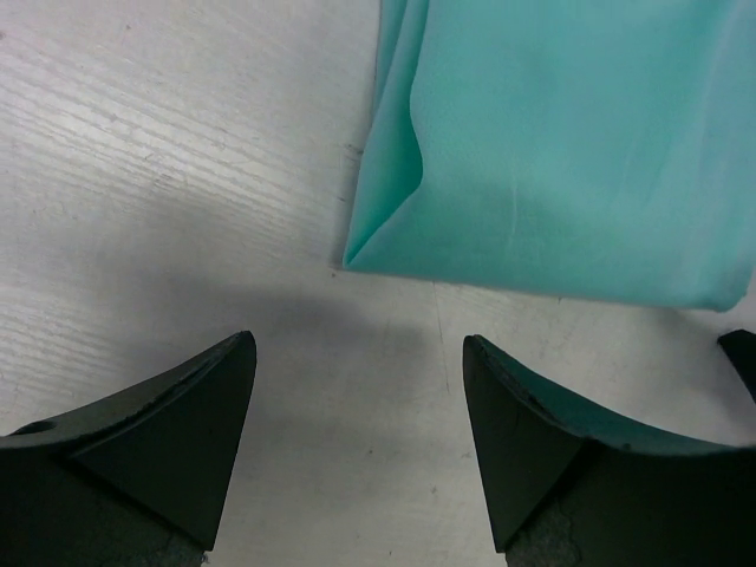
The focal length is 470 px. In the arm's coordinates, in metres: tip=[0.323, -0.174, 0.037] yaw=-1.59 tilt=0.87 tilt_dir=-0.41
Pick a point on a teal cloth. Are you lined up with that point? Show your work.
Teal cloth: at (560, 148)
Spot straight below the gripper: (339, 331)
Error right in the image ≈ 0.062 m
Error up in the image ≈ 0.063 m
Image right, in the arm's axes = (cos(yaw), sin(yaw)) = (cos(-1.59), sin(-1.59)) = (-0.019, -1.000)
Image up, in the arm's axes = (-sin(yaw), cos(yaw)) = (1.000, -0.019)
Move = error right * image right + error up * image up = 0.062 * (-0.019, -1.000) + 0.063 * (1.000, -0.019) = (0.062, -0.063) m
New position = tip + move = (0.323, -0.174) + (0.062, -0.063) = (0.385, -0.237) m
Distance to move = sqrt(0.062^2 + (-0.063)^2) = 0.088 m
Lined up (within 0.02 m)? 0.088 >= 0.02, so no
